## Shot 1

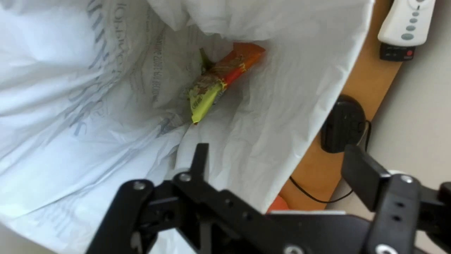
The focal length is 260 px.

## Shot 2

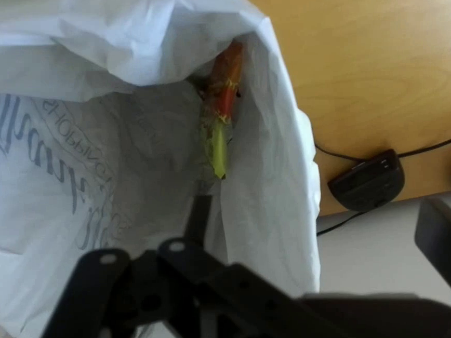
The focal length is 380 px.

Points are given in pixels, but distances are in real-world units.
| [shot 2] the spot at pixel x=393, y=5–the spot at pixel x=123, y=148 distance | 33.9 centimetres. |
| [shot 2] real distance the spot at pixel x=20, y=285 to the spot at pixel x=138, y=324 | 18.7 centimetres. |
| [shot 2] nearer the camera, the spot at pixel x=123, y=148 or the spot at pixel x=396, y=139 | The spot at pixel x=123, y=148. |
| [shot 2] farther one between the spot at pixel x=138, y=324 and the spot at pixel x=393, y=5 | The spot at pixel x=393, y=5. |
